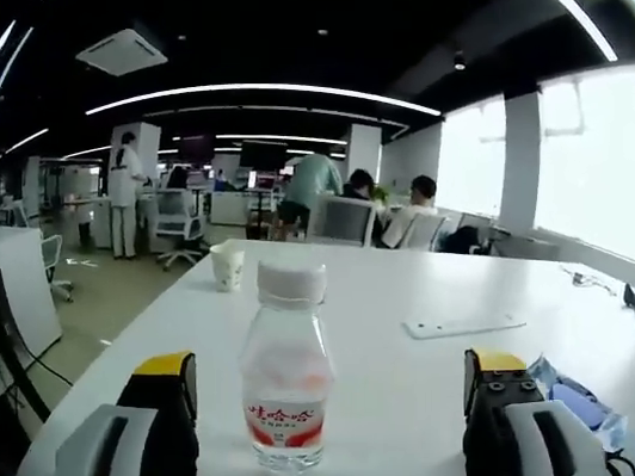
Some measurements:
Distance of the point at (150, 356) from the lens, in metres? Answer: 0.245 metres or so.
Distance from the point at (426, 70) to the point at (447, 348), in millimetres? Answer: roughly 3810 millimetres
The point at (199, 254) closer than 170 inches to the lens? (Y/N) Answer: Y.
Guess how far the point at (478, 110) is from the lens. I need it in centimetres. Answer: Roughly 297.5 centimetres.
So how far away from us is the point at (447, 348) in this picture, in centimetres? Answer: Its depth is about 32.2 centimetres.
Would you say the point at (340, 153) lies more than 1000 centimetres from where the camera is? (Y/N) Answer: N.
